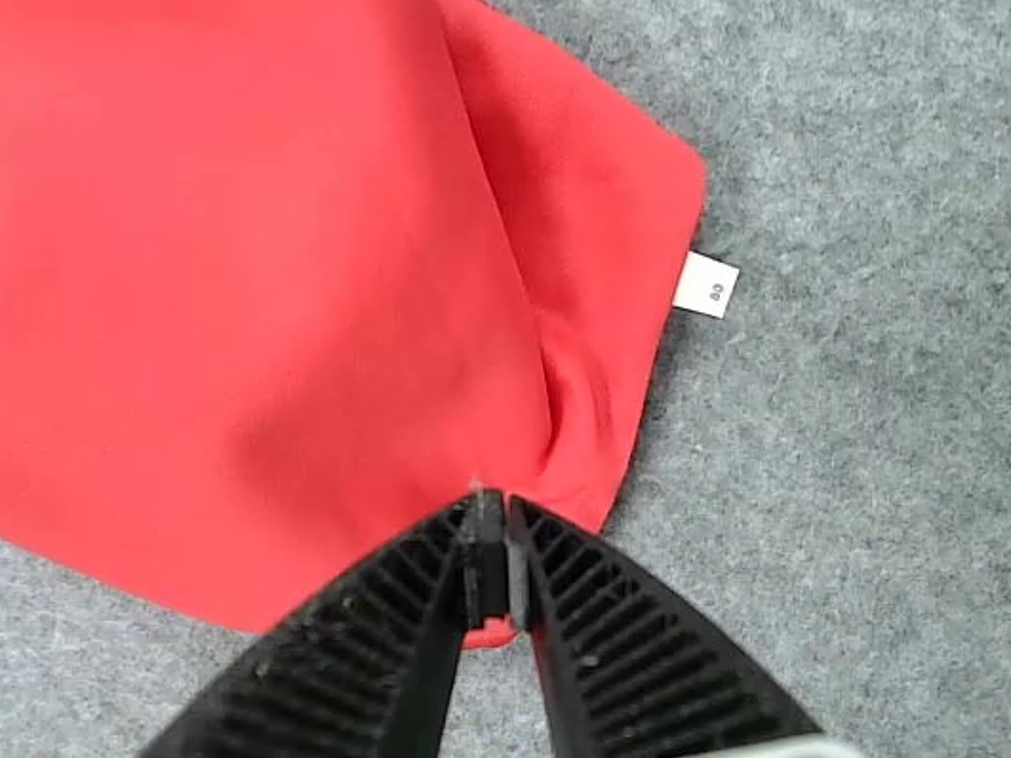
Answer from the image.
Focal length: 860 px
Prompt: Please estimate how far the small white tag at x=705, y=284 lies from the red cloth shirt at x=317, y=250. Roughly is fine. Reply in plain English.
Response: roughly 108 millimetres

